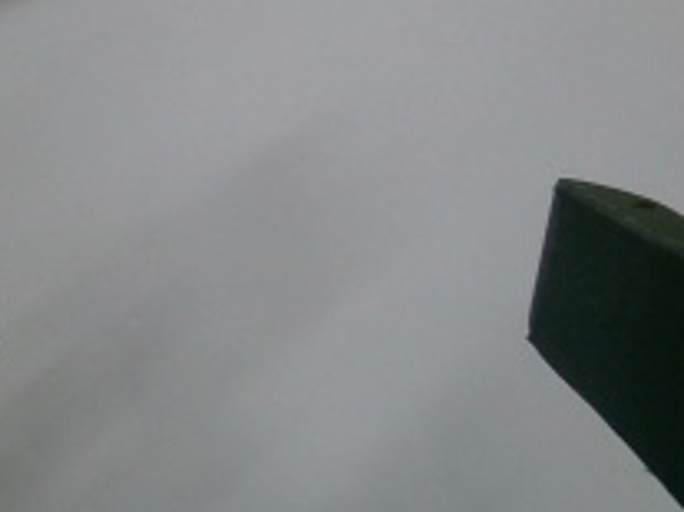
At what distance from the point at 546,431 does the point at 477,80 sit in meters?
0.094

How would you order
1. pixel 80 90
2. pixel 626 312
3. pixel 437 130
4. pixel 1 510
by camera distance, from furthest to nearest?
pixel 437 130 → pixel 80 90 → pixel 1 510 → pixel 626 312

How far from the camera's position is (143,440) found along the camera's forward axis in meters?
0.142

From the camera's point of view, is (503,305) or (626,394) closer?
(626,394)

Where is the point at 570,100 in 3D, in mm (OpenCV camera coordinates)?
(63, -44, 215)

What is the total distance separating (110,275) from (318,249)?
0.049m

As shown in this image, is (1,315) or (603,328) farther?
(1,315)

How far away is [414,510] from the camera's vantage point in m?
0.158

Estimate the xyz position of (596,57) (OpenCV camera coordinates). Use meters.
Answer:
(0.073, -0.058, 0.225)

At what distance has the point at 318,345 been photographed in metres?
0.163

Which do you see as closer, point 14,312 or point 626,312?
point 626,312

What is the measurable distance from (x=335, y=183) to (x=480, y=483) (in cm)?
7.6

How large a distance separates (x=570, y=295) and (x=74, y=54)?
126 mm

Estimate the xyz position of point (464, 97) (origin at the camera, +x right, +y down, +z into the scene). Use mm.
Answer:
(32, -43, 203)

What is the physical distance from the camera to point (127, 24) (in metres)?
0.174

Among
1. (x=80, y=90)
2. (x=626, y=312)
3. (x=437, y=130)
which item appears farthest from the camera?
(x=437, y=130)

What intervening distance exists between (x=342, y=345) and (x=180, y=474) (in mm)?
46

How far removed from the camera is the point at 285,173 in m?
0.175

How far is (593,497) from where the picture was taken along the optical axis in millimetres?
173

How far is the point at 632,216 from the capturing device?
0.096 metres

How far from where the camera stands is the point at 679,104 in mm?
229

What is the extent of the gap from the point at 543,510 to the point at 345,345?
55mm

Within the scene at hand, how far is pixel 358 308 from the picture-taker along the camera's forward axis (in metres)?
0.169
